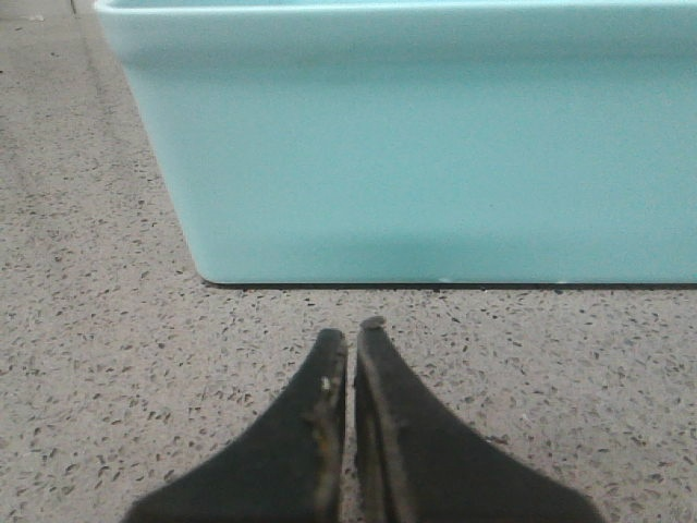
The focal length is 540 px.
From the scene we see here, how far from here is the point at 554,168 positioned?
6.59 inches

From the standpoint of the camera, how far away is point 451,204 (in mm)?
177

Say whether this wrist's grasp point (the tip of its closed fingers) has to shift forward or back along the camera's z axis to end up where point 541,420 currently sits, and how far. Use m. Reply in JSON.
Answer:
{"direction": "forward", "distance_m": 0.041}

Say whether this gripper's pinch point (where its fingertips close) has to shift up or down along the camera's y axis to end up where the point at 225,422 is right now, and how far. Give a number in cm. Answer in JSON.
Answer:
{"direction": "down", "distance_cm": 2.0}

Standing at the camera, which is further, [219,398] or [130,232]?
[130,232]

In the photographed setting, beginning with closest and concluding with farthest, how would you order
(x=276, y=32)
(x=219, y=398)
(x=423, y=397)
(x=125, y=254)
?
(x=423, y=397) → (x=276, y=32) → (x=219, y=398) → (x=125, y=254)

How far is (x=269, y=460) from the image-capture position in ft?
0.20

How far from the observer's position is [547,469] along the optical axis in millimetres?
145

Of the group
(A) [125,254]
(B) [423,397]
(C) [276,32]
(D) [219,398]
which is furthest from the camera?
(A) [125,254]

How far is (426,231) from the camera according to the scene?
185 millimetres

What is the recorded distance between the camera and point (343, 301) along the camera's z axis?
0.657 feet

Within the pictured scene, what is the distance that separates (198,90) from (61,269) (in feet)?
0.37

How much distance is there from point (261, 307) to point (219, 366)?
29 millimetres

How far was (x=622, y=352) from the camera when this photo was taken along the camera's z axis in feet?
0.58

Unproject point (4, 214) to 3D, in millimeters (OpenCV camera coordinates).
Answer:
(-163, -12, 257)

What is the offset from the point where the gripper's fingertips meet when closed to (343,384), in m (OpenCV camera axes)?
(-0.001, -0.010, -0.031)

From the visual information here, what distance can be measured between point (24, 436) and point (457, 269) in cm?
14.7

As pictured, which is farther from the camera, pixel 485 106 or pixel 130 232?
pixel 130 232

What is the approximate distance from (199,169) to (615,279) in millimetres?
151

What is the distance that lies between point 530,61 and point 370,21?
45mm

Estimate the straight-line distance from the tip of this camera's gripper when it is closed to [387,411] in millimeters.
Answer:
40

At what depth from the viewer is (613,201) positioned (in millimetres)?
174

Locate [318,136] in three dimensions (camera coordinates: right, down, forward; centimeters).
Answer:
(-0.9, -3.1, 16.3)

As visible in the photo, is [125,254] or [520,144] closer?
[520,144]

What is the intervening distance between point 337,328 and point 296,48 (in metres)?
0.09

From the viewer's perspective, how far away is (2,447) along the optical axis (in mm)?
154

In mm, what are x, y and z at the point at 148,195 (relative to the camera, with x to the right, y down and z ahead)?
(-100, -22, 268)
